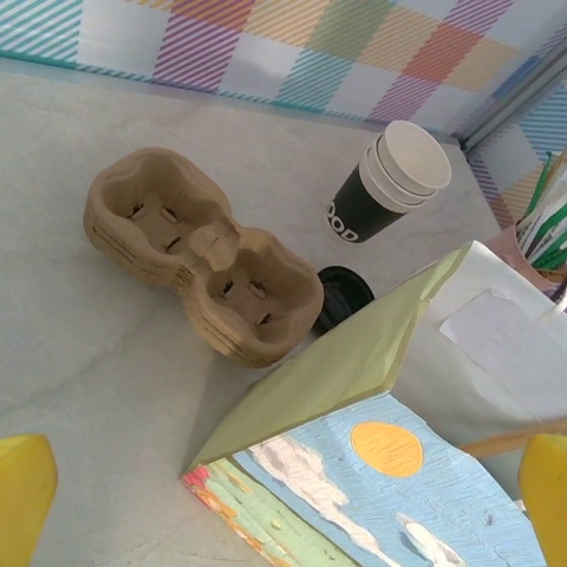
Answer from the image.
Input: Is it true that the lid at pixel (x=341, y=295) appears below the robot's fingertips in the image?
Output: no
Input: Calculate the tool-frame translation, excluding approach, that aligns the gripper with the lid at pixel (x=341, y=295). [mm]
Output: 66 right, then 168 down
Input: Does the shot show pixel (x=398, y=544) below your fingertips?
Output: yes
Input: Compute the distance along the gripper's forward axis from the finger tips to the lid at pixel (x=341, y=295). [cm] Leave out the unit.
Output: 39.7
